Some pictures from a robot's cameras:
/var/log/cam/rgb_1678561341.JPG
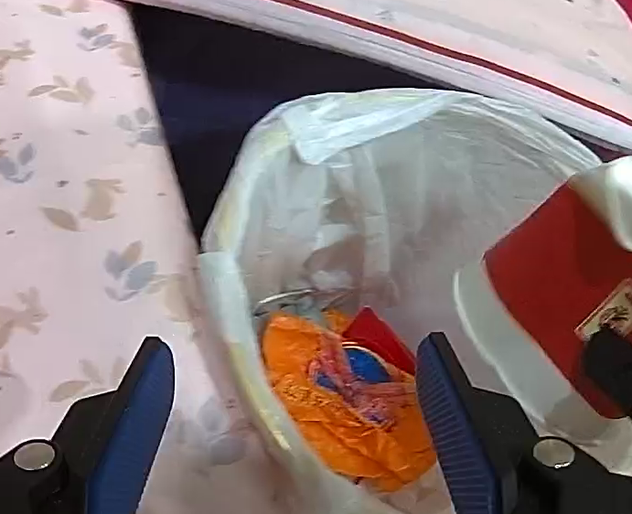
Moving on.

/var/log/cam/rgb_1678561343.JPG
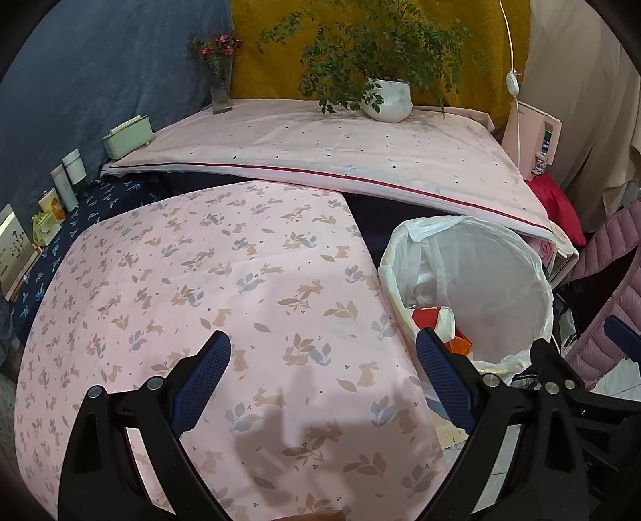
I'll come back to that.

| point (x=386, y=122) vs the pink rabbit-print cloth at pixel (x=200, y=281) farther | point (x=386, y=122) |
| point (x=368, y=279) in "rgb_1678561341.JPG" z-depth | 440 mm |
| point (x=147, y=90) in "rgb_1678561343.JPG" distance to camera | 671 mm |
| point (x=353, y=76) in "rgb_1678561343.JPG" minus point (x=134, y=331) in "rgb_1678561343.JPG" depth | 385 mm |
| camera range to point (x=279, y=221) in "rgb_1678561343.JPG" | 365 mm |
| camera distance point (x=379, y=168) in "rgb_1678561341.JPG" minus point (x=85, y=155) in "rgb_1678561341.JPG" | 91 mm |
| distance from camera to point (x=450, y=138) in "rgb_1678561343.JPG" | 576 mm |
